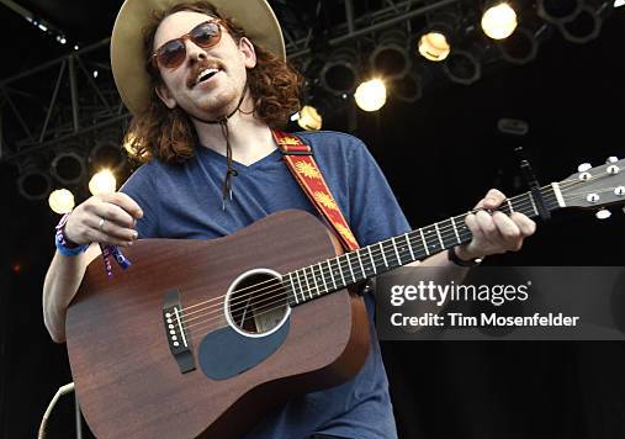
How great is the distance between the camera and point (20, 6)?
7.35 meters

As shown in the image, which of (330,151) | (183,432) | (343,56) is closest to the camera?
(183,432)

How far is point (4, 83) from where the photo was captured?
7.62 metres

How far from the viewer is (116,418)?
224 centimetres

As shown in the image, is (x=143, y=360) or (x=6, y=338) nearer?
(x=143, y=360)

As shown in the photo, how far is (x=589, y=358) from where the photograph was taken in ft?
21.7

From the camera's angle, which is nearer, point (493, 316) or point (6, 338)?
point (493, 316)

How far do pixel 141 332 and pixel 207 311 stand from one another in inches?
7.3

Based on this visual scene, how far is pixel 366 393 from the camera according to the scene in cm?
217

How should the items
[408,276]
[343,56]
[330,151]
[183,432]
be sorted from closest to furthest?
[183,432]
[330,151]
[408,276]
[343,56]

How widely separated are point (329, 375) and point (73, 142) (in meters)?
5.95

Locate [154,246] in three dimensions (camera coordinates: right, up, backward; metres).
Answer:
(-0.40, -0.07, -2.39)

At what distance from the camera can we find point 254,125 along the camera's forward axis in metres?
2.63

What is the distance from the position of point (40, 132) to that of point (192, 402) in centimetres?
623

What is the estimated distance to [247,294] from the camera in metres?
2.24

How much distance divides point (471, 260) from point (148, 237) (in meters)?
0.84

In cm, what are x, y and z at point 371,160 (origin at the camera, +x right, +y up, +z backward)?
(16, 16, -254)

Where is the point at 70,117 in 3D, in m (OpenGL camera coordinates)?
(-2.02, 0.85, -7.94)

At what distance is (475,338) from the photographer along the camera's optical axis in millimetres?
6157

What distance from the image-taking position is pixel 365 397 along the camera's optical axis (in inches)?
85.0

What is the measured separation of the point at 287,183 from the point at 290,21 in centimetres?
487

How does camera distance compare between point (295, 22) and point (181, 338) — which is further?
point (295, 22)

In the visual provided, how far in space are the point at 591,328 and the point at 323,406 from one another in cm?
365
